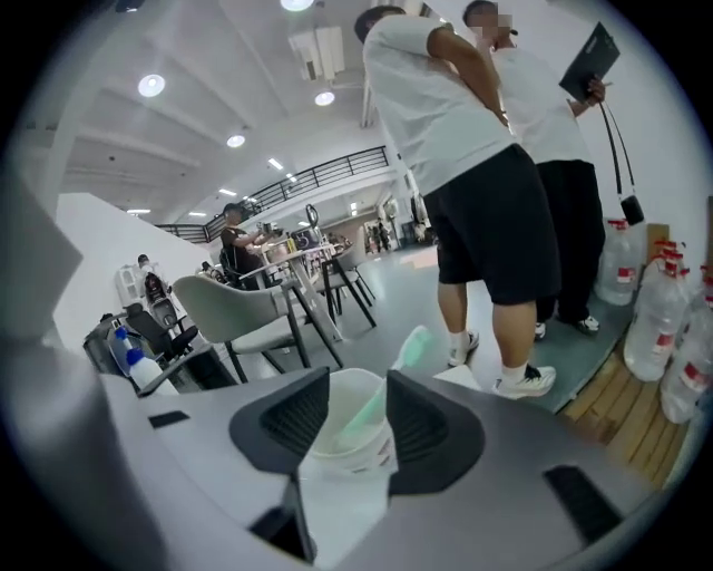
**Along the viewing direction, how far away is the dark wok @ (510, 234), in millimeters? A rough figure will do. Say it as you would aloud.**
no dark wok visible

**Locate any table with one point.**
(292, 255)

